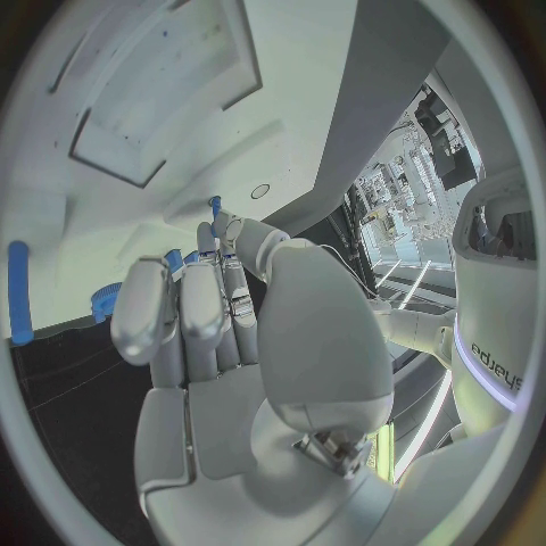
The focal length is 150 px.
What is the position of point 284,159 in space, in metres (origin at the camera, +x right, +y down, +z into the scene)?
(0.017, -0.087, 0.133)

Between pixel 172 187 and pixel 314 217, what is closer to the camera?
pixel 172 187

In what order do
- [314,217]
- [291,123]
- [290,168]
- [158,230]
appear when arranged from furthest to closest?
1. [314,217]
2. [290,168]
3. [158,230]
4. [291,123]

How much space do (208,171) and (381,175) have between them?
3753 mm

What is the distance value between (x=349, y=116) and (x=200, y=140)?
13.9cm

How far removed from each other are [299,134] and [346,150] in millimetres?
110

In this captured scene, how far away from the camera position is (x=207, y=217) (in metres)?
0.147

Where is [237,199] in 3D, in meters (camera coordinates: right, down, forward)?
(-0.031, -0.061, 0.151)

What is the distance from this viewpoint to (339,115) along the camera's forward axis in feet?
0.336

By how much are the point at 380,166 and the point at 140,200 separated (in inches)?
149.14

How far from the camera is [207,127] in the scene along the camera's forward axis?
0.216 ft

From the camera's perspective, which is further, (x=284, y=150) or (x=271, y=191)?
(x=271, y=191)

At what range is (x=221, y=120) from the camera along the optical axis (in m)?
0.066

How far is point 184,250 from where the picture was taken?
17.9cm

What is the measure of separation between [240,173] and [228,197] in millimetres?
27

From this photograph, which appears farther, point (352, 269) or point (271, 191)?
point (352, 269)

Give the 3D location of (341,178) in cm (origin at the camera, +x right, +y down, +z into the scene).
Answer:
(15.0, -15.2, 26.4)

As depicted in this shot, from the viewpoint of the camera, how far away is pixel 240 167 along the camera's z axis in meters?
0.111

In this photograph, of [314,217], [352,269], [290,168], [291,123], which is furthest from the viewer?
[352,269]

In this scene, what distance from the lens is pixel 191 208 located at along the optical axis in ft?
0.396

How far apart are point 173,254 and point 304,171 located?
177 millimetres

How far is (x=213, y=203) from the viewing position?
0.398 ft

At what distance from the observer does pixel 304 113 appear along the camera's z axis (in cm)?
8.8
